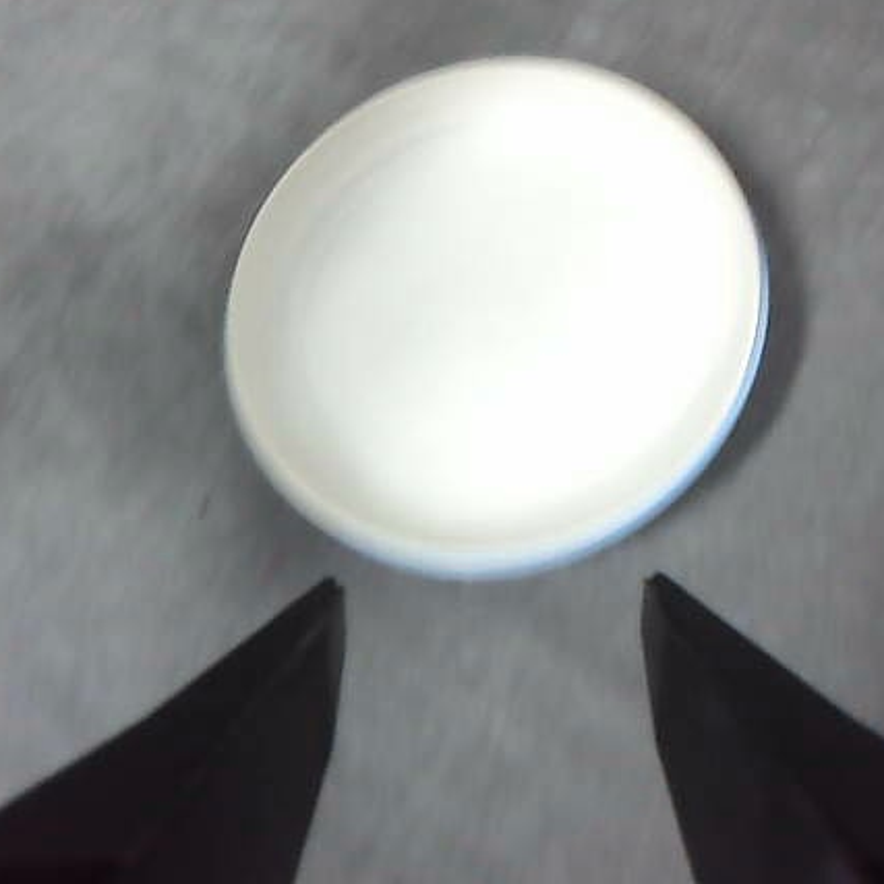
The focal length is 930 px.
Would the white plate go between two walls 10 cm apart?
No.
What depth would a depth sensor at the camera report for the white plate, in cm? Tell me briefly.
Depth: 37.1 cm.
